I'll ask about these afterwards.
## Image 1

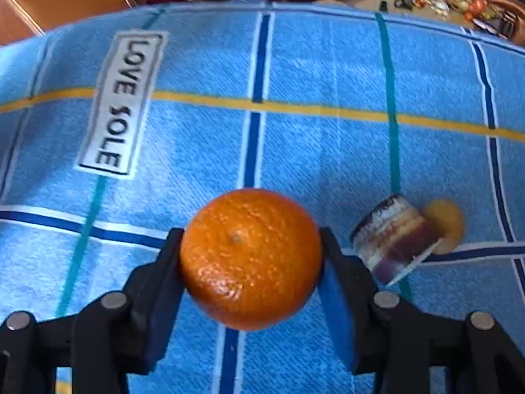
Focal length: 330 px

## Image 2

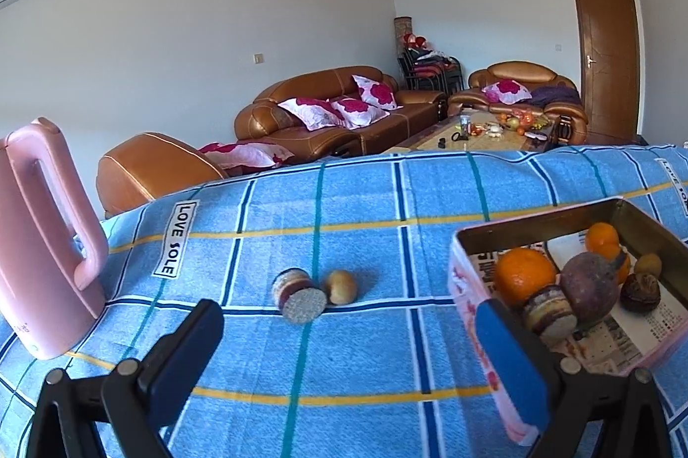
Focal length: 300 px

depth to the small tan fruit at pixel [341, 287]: 218 mm
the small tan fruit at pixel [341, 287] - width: 23 mm
